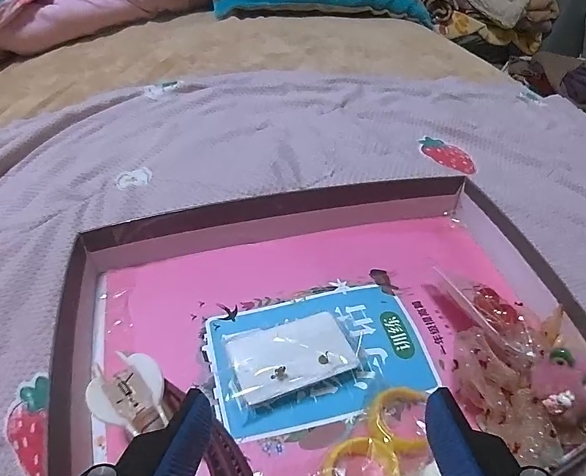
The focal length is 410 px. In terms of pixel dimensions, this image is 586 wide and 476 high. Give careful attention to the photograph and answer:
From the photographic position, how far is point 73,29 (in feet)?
2.87

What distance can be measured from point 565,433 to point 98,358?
267 mm

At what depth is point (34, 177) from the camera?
0.35 m

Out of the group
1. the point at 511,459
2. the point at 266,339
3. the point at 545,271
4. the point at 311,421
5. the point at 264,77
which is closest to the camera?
the point at 511,459

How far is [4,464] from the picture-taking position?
158 millimetres

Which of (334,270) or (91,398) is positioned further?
(334,270)

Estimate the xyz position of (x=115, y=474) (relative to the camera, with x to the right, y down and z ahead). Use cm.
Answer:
(-3.8, 4.8, 6.9)

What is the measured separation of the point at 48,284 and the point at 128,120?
0.25 meters

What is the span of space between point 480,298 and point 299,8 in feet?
3.26

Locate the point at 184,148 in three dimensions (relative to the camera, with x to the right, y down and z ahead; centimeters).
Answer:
(-10.6, -9.0, 38.8)

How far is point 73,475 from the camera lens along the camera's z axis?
14.9 cm

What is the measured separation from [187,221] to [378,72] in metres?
0.49

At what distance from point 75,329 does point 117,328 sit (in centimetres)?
3.0

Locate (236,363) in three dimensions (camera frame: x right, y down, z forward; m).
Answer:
(-0.030, 0.065, 0.206)

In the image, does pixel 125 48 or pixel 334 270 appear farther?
pixel 125 48

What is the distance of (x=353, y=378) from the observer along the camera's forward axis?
21.3cm

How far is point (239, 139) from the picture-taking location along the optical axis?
404mm

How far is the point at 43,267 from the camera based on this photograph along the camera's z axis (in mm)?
264

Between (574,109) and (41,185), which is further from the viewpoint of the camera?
(574,109)

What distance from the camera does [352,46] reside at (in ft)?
2.46

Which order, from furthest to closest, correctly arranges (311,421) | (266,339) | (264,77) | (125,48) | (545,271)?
(125,48) > (264,77) > (545,271) > (266,339) > (311,421)

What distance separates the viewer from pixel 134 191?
0.33 m

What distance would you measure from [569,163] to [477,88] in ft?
0.76
